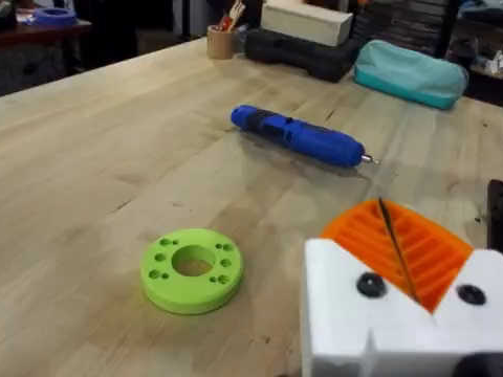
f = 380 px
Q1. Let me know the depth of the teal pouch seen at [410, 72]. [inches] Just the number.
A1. 32

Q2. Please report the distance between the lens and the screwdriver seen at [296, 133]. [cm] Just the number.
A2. 54

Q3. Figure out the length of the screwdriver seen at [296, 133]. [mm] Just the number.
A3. 225

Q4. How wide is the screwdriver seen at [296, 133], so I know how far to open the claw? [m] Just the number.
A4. 0.04

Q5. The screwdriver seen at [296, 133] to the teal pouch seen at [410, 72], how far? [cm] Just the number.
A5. 41

